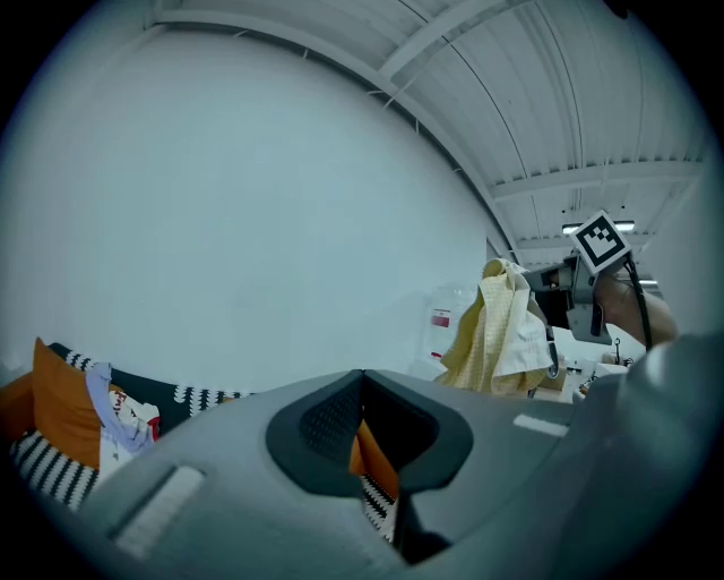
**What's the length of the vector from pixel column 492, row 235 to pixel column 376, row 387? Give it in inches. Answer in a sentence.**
A straight line from pixel column 492, row 235 to pixel column 376, row 387 would be 127.4 inches long.

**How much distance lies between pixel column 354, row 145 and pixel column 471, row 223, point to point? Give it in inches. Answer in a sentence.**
Pixel column 471, row 223 lies at a distance from pixel column 354, row 145 of about 61.0 inches.

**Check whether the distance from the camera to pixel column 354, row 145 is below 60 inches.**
Yes

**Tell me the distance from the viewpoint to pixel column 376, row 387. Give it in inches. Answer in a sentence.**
Measured from the camera, pixel column 376, row 387 is 3.6 inches away.

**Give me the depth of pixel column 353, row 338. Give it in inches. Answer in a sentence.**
The photo places pixel column 353, row 338 at a depth of 34.2 inches.

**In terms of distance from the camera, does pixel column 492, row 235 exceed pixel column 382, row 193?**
Yes

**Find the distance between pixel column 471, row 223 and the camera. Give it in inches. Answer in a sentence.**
The z-distance from the camera to pixel column 471, row 223 is 66.6 inches.

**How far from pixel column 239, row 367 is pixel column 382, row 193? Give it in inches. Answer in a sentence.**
A string stretched from pixel column 382, row 193 to pixel column 239, row 367 would measure 46.1 inches.

